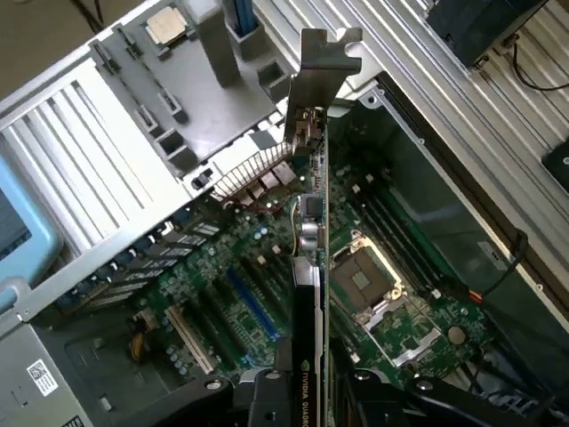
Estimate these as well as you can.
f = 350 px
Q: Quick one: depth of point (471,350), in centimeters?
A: around 39.4 cm
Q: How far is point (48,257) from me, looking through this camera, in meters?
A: around 0.409 m
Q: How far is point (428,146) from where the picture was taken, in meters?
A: around 0.268 m
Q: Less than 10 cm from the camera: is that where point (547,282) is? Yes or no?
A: no
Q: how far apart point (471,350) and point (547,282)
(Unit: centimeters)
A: around 17.5 cm
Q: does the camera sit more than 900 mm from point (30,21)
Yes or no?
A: yes
